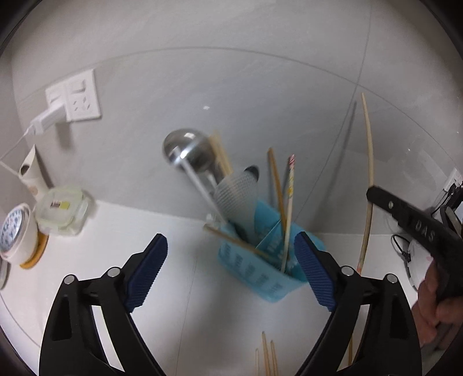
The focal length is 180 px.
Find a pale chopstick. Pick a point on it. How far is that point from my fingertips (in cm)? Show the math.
Where the fingertips would meet: at (229, 236), depth ≈ 13.1 cm
Pale chopstick: at (270, 150), depth ≈ 25.4 cm
Forward = object depth − fingertip depth = 25.4 − 13.1 = 12.3 cm
Right of the fingertips ≈ 6.1 cm
Down from the fingertips ≈ -9.3 cm
Straight-line distance = √(forward² + right² + down²) = √(12.3² + 6.1² + (-9.3)²) = 16.6 cm
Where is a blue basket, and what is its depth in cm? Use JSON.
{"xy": [262, 277], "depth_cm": 24.3}
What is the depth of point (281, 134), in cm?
23.8
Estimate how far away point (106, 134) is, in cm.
25.3
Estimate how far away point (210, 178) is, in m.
0.211
